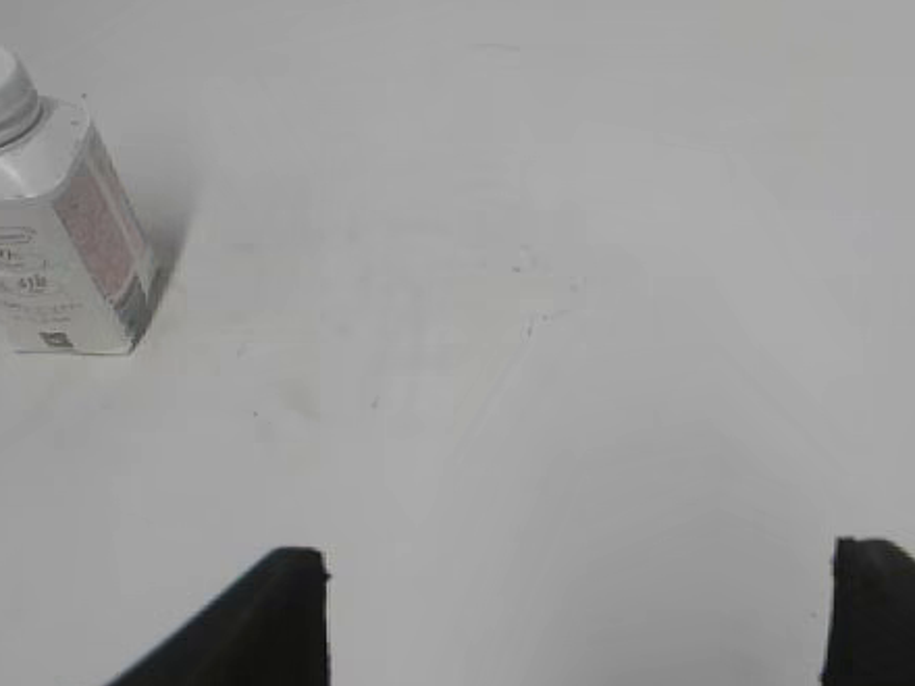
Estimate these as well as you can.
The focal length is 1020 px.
Query: After going 6.6 inches forward, am I still short of the bottle at pixel <53, 235>?
A. No B. Yes
Result: B
Query: What lateral offset do the fingertips have to make up to be aligned with the bottle at pixel <53, 235>?
A. 7.7 inches to the right B. 7.7 inches to the left
Result: B
